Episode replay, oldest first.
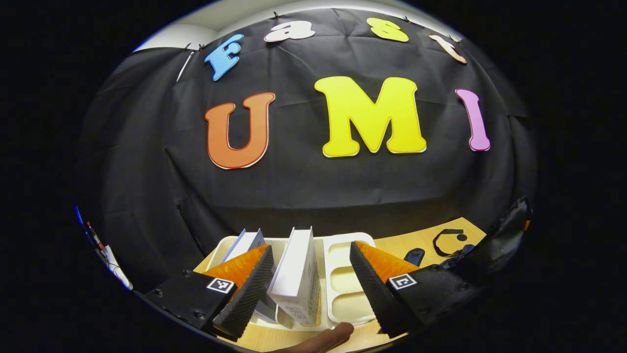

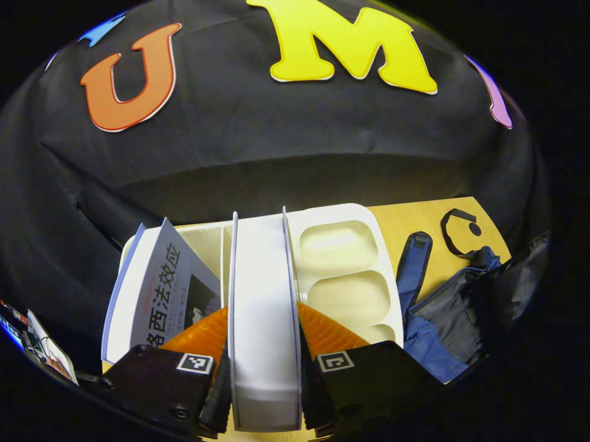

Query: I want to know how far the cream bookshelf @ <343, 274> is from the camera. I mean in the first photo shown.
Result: 22.2 cm
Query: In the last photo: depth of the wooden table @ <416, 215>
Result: 45.7 cm
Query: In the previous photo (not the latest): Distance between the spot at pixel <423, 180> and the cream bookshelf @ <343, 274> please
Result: 43.4 cm
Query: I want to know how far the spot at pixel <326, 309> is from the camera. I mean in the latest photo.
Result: 17.6 cm
